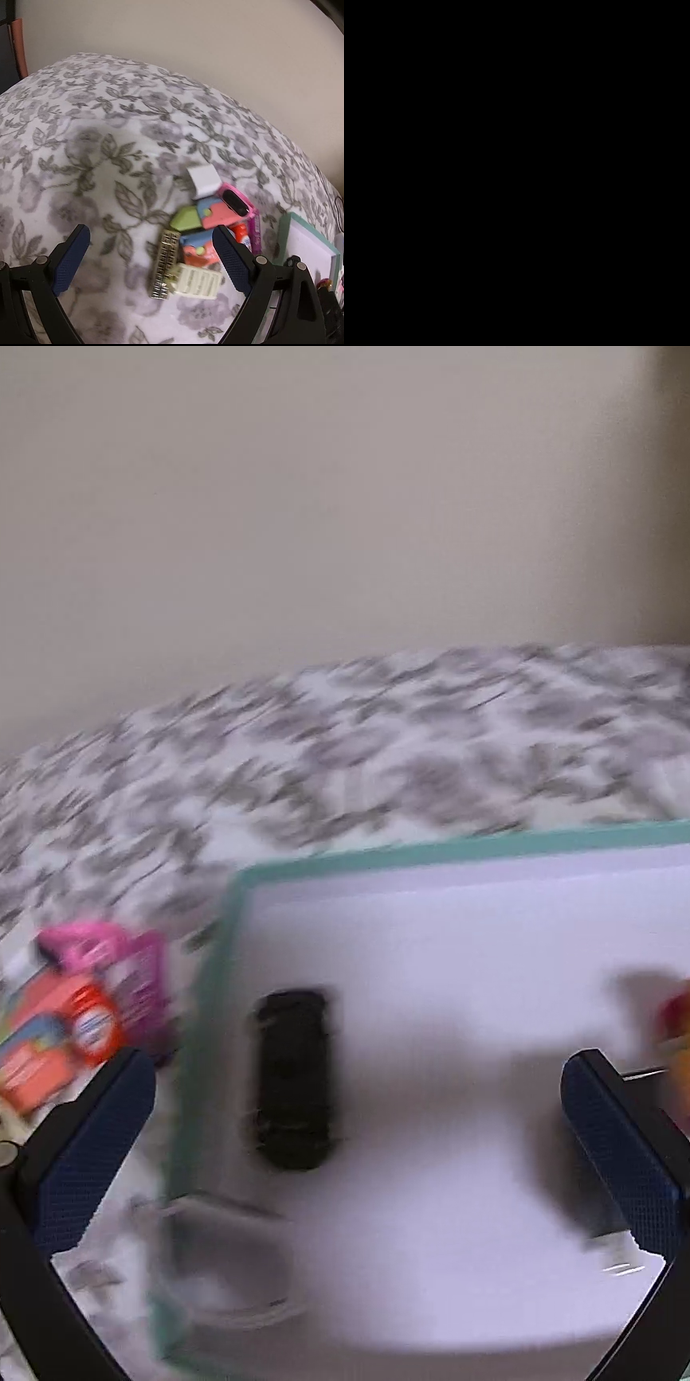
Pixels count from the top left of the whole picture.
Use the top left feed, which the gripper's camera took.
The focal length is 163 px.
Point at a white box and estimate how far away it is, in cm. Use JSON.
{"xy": [205, 180], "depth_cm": 20.6}
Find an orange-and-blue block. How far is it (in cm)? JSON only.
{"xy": [197, 250], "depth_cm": 16.4}
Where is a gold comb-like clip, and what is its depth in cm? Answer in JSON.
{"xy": [165, 264], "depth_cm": 16.0}
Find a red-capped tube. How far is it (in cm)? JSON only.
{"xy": [241, 233], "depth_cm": 18.1}
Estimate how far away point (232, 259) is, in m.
0.081
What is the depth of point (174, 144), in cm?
26.4
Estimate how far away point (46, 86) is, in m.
0.340
